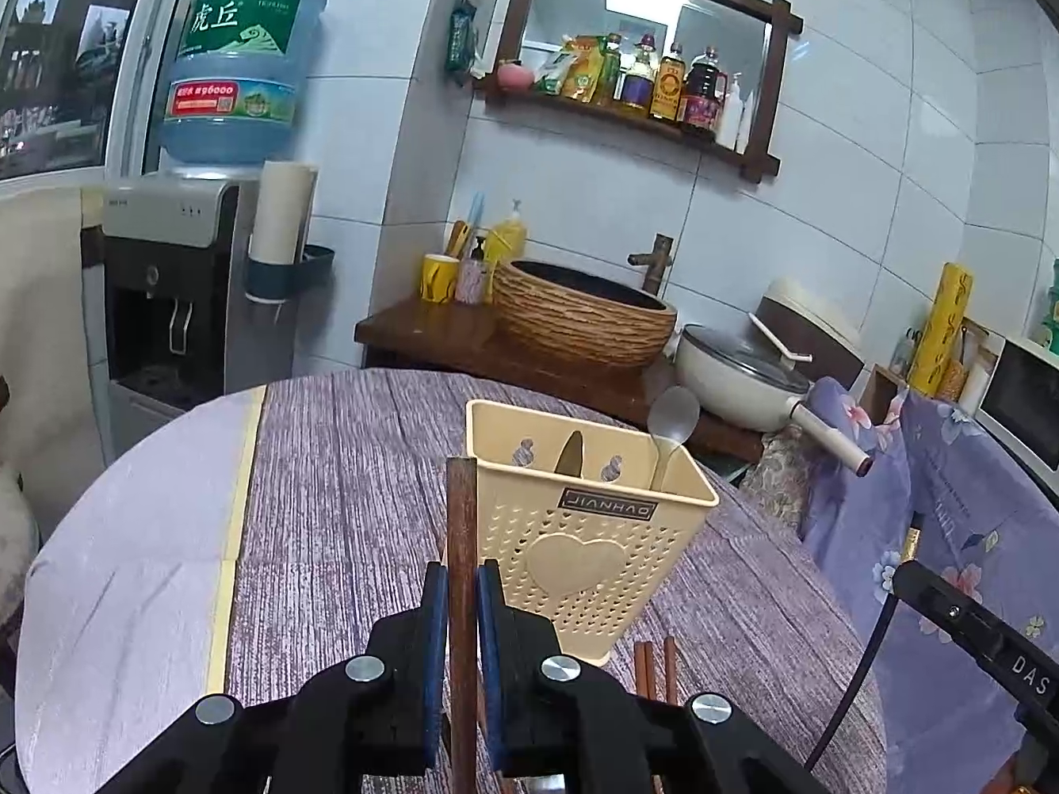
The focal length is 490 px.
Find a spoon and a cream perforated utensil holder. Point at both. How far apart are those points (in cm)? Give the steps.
Spoon: pixel (674, 415), depth ≈ 28.4 cm
Cream perforated utensil holder: pixel (586, 547), depth ≈ 25.1 cm
Offset in the image plane ≈ 9.9 cm
Depth offset = 28.4 - 25.1 = 3.3 cm
Total distance = √(offset in the image plane² + depth offset²) = √(9.9² + 3.3²) = 10.4 cm
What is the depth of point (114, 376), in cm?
79.8
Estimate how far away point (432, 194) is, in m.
1.003
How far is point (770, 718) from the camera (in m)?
0.280
